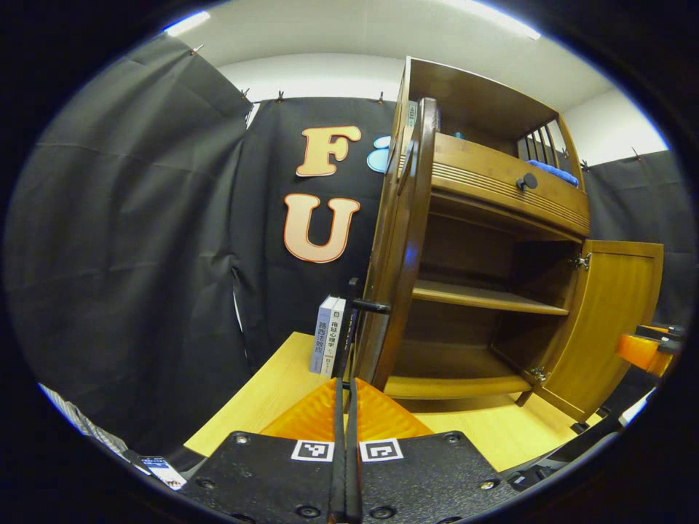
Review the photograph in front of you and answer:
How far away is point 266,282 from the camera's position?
42.05 inches

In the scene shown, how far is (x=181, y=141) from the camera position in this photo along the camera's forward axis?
59.9 centimetres

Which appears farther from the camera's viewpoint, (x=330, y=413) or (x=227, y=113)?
(x=227, y=113)

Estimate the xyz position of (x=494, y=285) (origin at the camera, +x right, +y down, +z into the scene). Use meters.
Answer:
(0.558, 0.101, 0.768)

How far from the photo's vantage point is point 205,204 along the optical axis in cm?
83.3

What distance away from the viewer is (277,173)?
1005 millimetres

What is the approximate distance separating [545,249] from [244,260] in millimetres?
1247

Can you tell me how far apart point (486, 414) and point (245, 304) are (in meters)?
1.129

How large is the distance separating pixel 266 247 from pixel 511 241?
3.505 ft

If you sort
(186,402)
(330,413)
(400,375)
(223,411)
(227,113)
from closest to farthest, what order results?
(330,413)
(223,411)
(400,375)
(186,402)
(227,113)

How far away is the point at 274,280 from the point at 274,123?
0.948 metres

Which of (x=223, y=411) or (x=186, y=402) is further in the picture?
(x=186, y=402)

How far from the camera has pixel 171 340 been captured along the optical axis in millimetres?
677

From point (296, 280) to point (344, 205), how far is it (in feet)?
1.426

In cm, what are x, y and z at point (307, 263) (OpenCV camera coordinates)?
(-18.5, 0.5, 101.8)

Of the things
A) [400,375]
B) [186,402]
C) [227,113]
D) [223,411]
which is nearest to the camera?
[223,411]

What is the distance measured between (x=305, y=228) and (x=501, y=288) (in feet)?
2.838

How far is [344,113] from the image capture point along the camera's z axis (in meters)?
0.960

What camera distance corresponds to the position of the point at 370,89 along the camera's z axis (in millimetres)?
948

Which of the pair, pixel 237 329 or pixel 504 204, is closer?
pixel 504 204

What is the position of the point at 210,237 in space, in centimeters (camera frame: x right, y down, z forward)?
(-61.0, -12.4, 88.6)

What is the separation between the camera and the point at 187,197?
71.8 centimetres

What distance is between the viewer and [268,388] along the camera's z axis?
493mm
